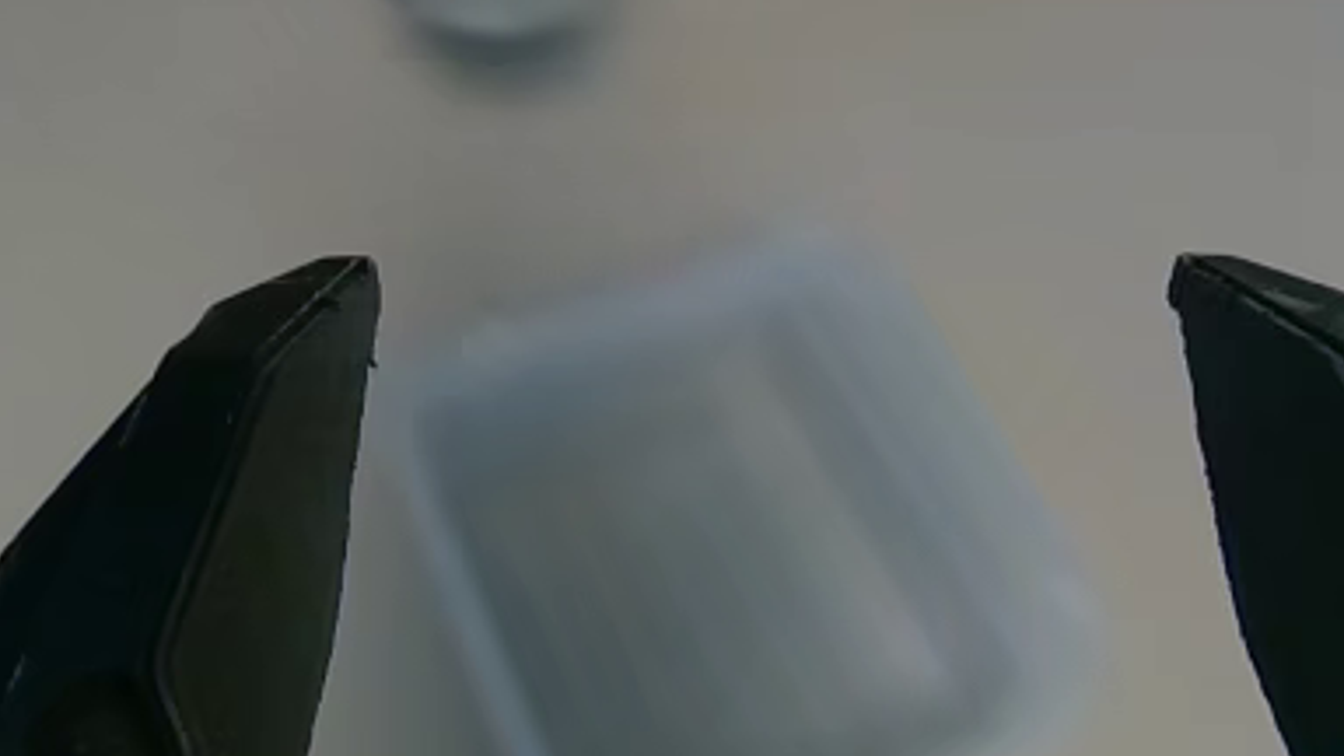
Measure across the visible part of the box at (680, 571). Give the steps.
Actual span ~ 12.6 cm
Edge pixels: (460, 656), (1006, 448)
Span in pixels = sqrt((1006 - 460)**2 + (656 - 448)**2) = 584 px
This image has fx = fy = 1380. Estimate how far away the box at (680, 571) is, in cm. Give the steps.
Depth = focal length * actual span / span in pixels = 1380 * 12.6 / 584 = 29.8 cm
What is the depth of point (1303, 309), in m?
0.108
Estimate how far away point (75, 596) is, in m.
0.079
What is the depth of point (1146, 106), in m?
0.387
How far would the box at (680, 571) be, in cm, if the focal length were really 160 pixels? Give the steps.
Depth = focal length * actual span / span in pixels = 160 * 12.6 / 584 = 3.5 cm
